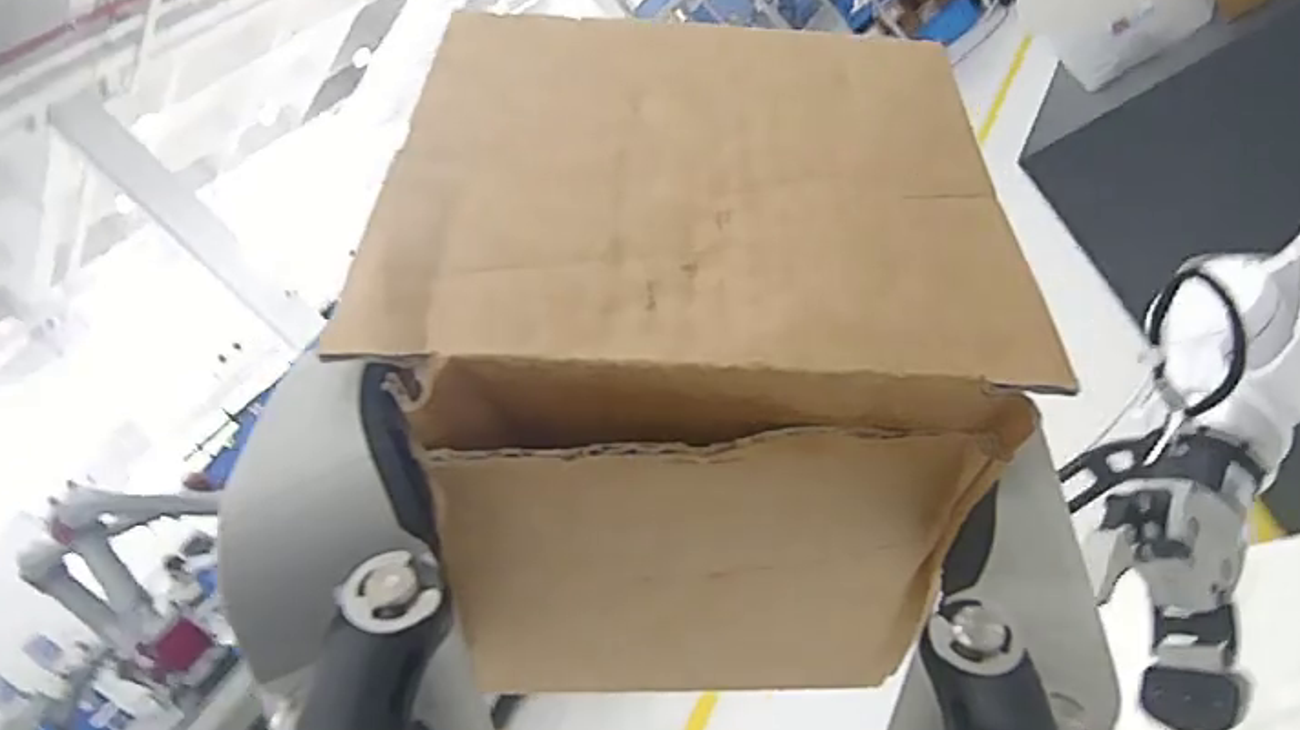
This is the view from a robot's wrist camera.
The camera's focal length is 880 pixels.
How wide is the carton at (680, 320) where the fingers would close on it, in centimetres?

Roughly 8.3 cm.

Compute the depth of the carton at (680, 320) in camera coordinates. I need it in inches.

Roughly 3.7 in.

